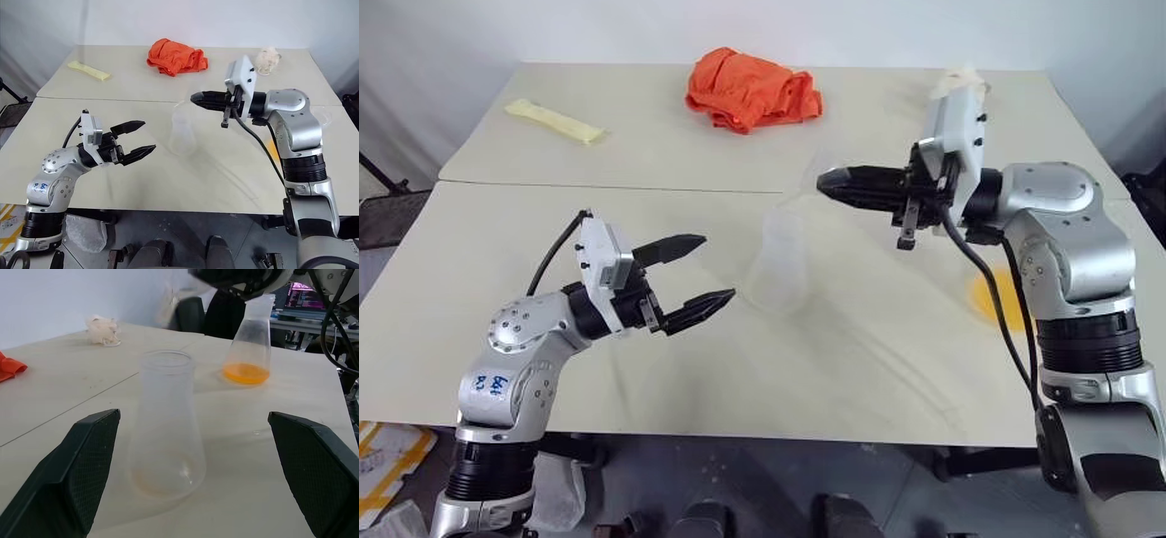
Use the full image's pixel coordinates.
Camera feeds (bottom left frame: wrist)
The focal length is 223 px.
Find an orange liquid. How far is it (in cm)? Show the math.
Position in the image: (246, 373)
Edges: (223, 374), (269, 374)
Span in pixels = 269 − 223 = 46 px
True span ≈ 9.0 cm
Distance from the camera = focal length × true span / span in pixels = 223 × 9.0 / 46 = 43.6 cm
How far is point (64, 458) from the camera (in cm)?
6.1
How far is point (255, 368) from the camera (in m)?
0.433
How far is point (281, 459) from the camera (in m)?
0.093
